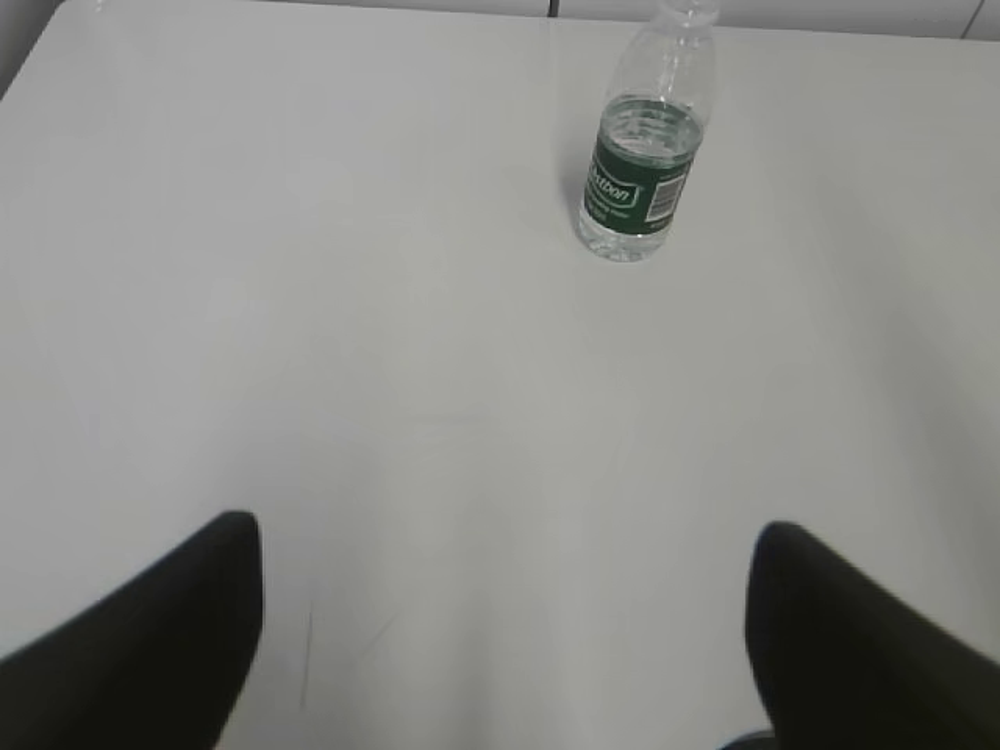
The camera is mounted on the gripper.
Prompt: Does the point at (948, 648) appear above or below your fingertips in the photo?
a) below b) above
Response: a

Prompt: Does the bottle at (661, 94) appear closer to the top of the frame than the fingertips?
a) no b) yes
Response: b

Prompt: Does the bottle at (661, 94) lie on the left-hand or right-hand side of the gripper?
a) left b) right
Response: b

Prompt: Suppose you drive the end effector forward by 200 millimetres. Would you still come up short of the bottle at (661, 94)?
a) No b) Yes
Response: b

